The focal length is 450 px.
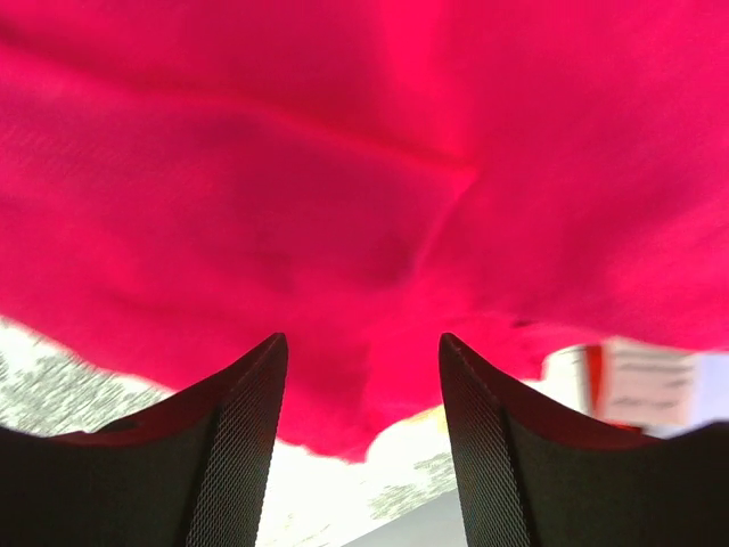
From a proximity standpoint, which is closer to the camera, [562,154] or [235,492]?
[235,492]

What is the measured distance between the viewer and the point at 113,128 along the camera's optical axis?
0.382ft

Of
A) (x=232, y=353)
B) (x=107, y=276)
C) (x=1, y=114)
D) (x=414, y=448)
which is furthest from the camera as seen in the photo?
(x=414, y=448)

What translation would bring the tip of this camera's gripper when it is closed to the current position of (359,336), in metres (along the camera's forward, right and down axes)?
(0.027, -0.001, 0.004)

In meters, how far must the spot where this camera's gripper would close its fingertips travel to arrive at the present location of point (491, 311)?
0.05

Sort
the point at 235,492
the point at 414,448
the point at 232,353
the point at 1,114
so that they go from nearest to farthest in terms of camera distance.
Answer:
the point at 235,492 → the point at 1,114 → the point at 232,353 → the point at 414,448

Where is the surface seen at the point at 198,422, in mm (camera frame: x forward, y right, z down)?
(73, -27, 23)

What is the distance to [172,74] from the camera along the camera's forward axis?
4.43 inches

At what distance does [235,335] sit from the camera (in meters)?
0.17

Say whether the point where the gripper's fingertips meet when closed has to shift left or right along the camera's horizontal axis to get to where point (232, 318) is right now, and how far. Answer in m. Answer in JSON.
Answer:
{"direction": "left", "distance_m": 0.046}

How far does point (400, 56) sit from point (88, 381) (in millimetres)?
173

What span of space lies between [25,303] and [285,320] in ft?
0.27

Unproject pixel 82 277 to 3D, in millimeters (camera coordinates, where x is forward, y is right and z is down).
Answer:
(141, -90, 0)

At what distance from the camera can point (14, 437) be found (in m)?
0.04

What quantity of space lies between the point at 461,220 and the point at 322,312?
5.9 cm

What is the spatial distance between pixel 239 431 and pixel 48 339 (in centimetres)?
10.5

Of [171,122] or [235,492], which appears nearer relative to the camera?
[235,492]

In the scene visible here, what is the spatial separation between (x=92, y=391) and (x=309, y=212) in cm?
12.7

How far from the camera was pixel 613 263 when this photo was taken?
0.434 feet

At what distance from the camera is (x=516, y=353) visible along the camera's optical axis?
20.2 cm

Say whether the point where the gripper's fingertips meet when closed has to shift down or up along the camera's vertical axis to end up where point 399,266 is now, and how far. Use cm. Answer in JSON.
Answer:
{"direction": "up", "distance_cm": 2.3}

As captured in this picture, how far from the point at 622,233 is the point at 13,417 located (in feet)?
0.79

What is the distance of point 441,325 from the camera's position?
0.18 m

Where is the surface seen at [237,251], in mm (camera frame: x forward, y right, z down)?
(147, -42, -9)

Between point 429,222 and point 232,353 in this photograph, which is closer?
point 429,222

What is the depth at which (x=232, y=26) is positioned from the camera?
4.29 inches

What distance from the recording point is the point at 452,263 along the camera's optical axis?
0.519 ft
